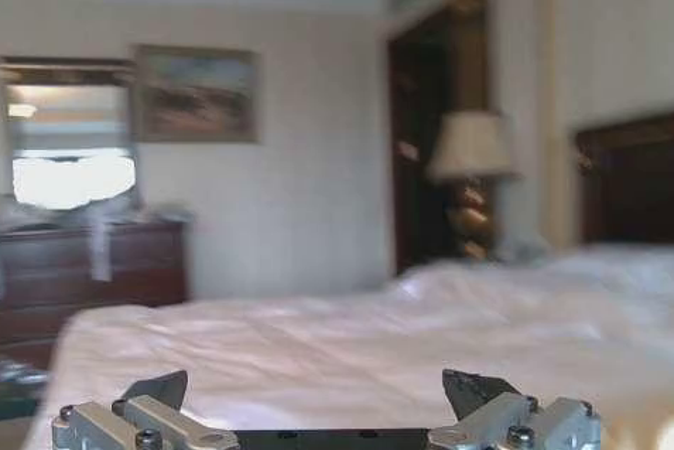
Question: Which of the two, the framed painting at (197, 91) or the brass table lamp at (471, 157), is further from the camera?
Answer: the framed painting

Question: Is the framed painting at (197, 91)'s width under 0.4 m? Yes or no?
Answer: no

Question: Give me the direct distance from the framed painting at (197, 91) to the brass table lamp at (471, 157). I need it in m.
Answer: around 1.87 m

